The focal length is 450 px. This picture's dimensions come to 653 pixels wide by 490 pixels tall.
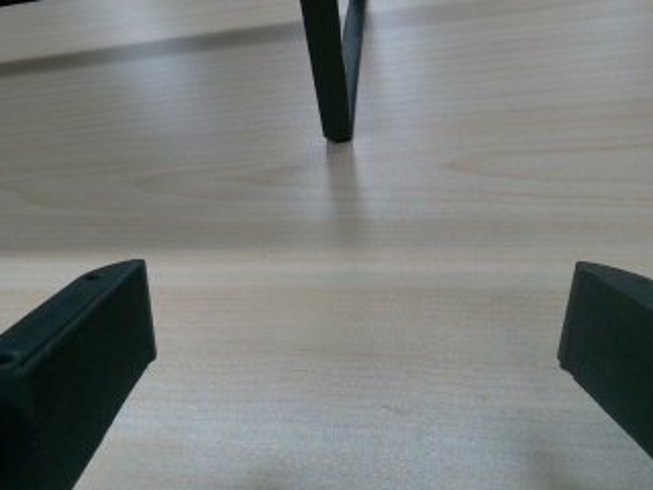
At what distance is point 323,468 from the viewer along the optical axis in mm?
137

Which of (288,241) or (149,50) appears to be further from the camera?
(149,50)

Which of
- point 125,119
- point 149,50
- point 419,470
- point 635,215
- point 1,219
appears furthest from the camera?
point 149,50

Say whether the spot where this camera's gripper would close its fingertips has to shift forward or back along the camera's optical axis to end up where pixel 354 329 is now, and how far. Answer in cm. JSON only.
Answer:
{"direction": "forward", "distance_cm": 5.8}

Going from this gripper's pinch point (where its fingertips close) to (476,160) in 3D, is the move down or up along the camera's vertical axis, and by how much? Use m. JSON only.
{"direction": "up", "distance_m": 0.049}

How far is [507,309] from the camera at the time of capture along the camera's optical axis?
6.57 inches

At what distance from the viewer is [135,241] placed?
0.733 feet

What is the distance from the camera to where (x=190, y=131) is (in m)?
0.288

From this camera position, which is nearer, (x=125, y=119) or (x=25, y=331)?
(x=25, y=331)

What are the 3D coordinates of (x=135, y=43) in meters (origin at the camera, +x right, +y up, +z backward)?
(-0.177, 0.187, -0.405)

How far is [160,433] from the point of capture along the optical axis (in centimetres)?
15.2

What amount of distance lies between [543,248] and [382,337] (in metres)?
0.078

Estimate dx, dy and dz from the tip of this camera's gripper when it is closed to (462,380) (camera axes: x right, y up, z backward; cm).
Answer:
(4.0, -3.9, -3.8)

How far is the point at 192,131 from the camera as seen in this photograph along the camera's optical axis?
28.8 centimetres

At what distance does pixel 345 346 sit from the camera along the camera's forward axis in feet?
0.544

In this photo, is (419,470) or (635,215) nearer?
(419,470)

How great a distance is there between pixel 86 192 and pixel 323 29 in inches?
6.56

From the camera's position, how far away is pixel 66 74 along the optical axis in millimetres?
385

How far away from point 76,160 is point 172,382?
0.194m

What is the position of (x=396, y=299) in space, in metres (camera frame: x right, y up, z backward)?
(0.028, -0.021, -0.177)

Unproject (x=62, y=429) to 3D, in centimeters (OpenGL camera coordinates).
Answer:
(-3.8, -2.7, -6.3)

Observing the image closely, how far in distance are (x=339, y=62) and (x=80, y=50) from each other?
0.332 meters

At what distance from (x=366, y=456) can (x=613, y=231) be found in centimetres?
13.5

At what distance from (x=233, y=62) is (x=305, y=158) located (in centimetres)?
15.0

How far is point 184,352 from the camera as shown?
174 mm

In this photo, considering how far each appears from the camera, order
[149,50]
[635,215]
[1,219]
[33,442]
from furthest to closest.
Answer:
1. [149,50]
2. [1,219]
3. [635,215]
4. [33,442]

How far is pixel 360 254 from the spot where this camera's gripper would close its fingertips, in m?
0.084
